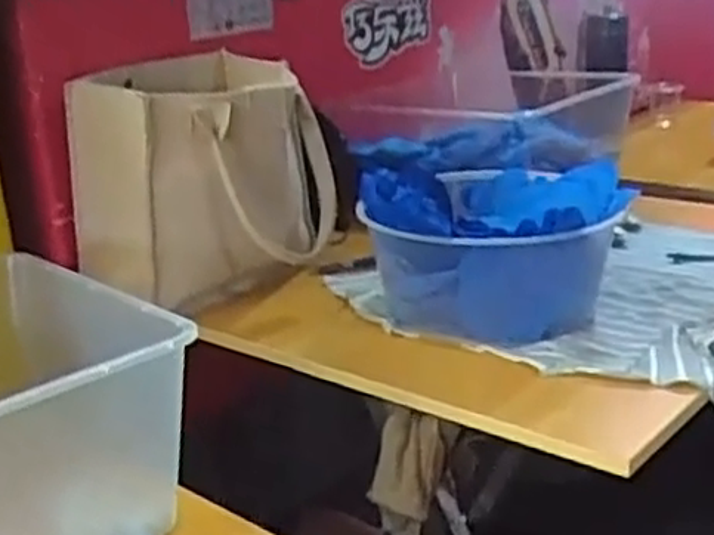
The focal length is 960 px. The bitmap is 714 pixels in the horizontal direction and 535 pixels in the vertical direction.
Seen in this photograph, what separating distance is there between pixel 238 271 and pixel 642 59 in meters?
1.487

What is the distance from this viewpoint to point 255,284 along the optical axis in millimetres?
936

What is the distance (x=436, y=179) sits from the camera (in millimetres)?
934

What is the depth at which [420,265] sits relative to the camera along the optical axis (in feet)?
2.587

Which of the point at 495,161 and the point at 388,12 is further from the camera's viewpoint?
the point at 388,12

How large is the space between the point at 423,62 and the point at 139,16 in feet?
1.660

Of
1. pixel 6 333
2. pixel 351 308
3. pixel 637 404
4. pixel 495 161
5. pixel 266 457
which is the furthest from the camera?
pixel 266 457

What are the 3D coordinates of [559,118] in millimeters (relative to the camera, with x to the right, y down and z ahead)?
(227, -166, 1084)

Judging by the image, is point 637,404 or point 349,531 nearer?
point 637,404

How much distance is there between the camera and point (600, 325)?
2.685 ft

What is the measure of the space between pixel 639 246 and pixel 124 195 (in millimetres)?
526

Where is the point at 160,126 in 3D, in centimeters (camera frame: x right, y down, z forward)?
(-17.0, -12.2, 83.1)

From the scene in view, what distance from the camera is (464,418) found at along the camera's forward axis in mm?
708

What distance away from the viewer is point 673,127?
1.750 m

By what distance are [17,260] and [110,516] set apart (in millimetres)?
269

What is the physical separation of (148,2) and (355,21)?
33.2 cm

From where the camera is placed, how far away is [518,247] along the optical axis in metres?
0.747

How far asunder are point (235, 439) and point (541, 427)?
0.661 m

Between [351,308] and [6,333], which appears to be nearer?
[6,333]

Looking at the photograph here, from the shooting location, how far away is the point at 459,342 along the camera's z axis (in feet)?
2.650

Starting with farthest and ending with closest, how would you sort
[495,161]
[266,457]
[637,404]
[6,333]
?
[266,457], [495,161], [6,333], [637,404]

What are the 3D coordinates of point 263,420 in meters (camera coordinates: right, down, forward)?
(-0.120, 0.198, 1.243)

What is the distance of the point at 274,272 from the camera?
3.042 ft
